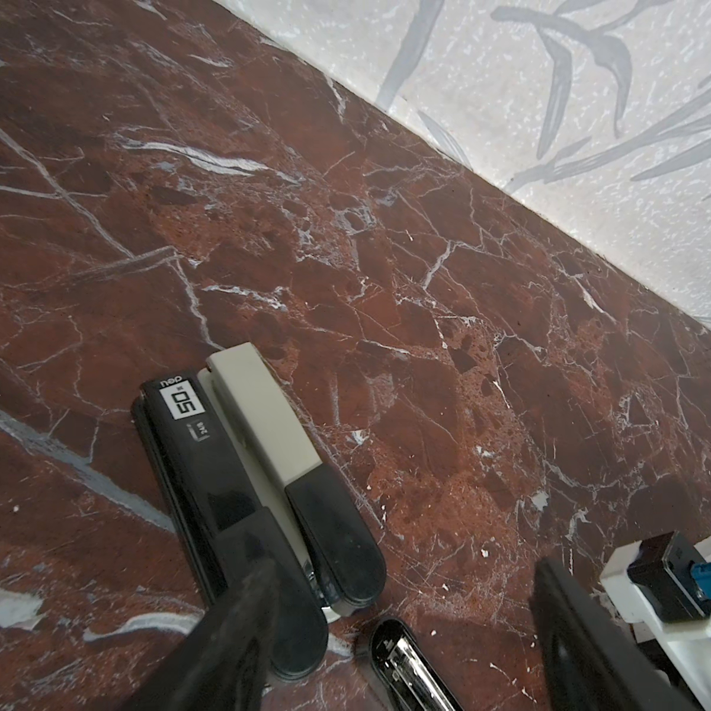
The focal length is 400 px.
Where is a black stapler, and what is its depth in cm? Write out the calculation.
Pixel: (258, 502)
Edges: (183, 372), (327, 639)
Size in the image = sqrt((327 - 183)^2 + (639 - 372)^2) = 303 px
Real size ≈ 13.6 cm
Depth = focal length * real size / size in the image = 400 * 13.6 / 303 = 18.0 cm
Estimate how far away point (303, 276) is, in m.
0.311
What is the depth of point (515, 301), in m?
0.444
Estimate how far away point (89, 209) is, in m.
0.248
